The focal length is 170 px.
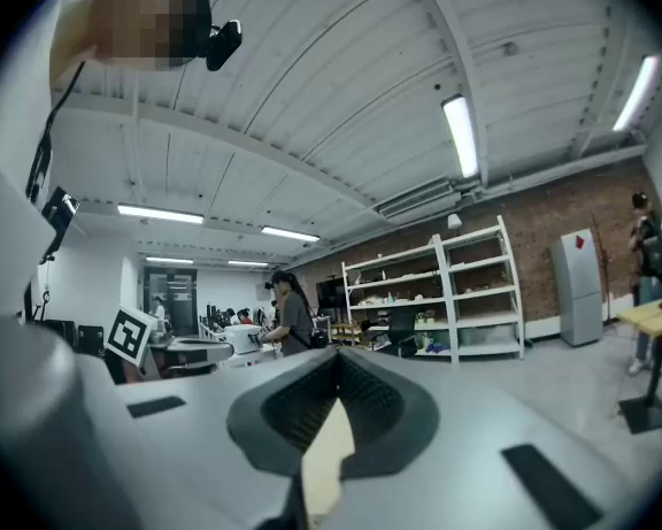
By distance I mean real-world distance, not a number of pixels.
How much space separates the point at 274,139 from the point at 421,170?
201.2cm

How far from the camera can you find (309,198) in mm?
2730

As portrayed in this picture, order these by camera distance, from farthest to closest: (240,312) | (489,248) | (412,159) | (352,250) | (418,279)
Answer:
(352,250)
(240,312)
(418,279)
(489,248)
(412,159)

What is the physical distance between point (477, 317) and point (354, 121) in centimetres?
317.6

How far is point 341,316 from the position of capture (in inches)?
166.19

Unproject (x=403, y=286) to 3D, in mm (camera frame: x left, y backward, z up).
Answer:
(-1465, -3310, -446)

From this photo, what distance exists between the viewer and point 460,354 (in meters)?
2.013

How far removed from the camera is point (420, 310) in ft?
9.920

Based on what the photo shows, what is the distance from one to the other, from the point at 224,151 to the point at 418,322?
3702 mm

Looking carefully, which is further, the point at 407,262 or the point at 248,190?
the point at 407,262

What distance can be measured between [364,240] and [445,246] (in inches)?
75.75

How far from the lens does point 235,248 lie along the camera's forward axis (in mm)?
4626

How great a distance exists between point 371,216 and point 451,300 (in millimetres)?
2176

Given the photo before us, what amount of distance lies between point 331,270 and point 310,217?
5.957 feet

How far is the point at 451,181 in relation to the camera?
90.04 inches

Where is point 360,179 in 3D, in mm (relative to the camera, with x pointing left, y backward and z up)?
(-422, -2361, 1248)

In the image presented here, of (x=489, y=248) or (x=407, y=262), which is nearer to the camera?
(x=489, y=248)

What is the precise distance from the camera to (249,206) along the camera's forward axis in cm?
271.7

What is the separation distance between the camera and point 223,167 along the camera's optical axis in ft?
5.782

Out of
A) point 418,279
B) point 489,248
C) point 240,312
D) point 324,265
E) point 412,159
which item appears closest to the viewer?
point 412,159

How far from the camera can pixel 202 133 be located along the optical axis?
1.106 m

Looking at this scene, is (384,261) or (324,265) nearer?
(384,261)

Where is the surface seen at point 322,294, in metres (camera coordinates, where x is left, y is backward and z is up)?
(0.233, -4.618, -0.803)
